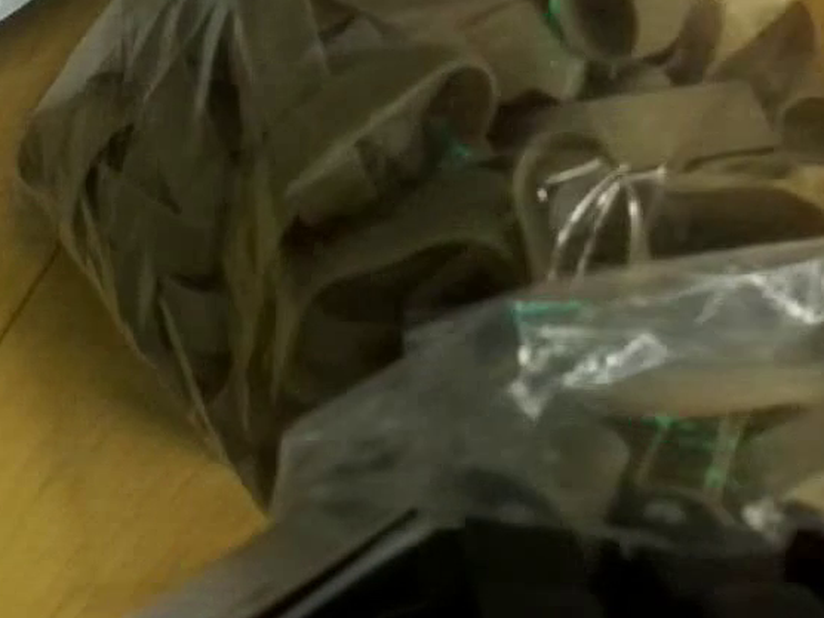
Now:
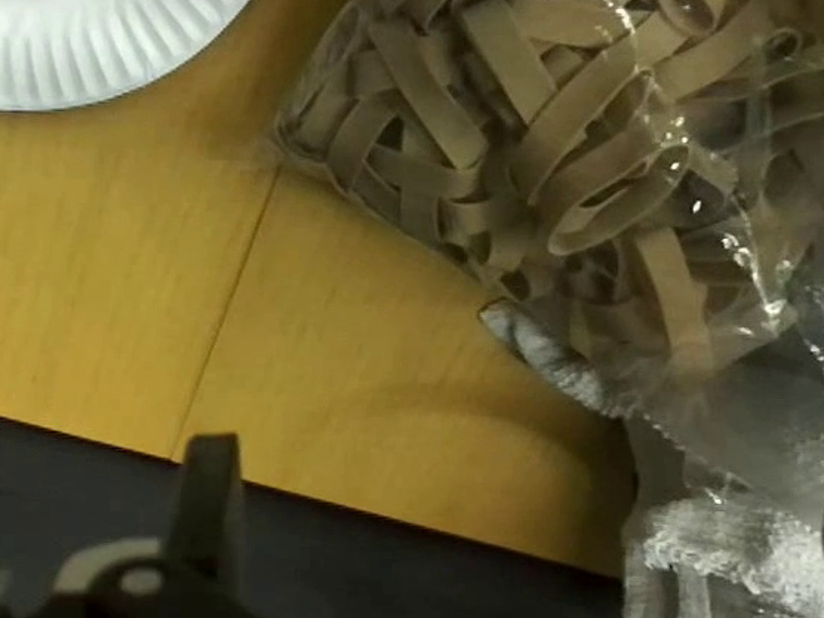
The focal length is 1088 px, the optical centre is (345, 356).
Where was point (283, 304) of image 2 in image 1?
[27, 441]
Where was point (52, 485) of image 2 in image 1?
out of view
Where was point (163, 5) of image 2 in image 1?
out of view
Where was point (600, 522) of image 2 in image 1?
out of view
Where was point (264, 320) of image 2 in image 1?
out of view
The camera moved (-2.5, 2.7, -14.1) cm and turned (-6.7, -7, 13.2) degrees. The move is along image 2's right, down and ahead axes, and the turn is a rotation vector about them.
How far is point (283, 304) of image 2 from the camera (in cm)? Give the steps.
Same point in image 1: (27, 441)
Lens distortion: small
Without the rotation = (27, 441) rotated by (6.7, 7, -13.2) degrees = (180, 367)
Parallax in x = 180 − 283 = -103 px
Pixels from centre = 180 − 345 = -165 px
Depth = (focal length × move right − pixels from centre × move ahead) / parallax = (1088 × (-2.5) − (-165) × (-14.1)) / (-103) = (-2720 − 2326.5) / (-103) = -5046.5 / (-103) = 49.0 cm
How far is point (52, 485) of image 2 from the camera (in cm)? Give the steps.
Same point in image 1: out of view, so can't triangulate
Depth by eye ≈ 55.1 cm
